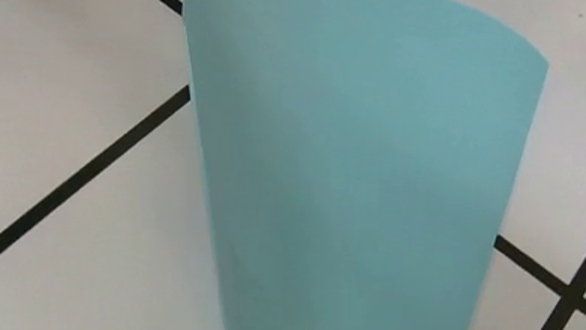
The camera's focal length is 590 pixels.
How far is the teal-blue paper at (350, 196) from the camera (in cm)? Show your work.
Physical size ≈ 7.1 cm
Edges: (203, 157), (494, 235)
Apparent size = sqrt((494 - 203)^2 + (235 - 157)^2) = 301 px
Distance from the camera = focal length * physical size / apparent size = 590 * 7.1 / 301 = 13.9 cm
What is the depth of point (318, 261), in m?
0.129
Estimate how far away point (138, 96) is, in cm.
14.6
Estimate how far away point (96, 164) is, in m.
0.136
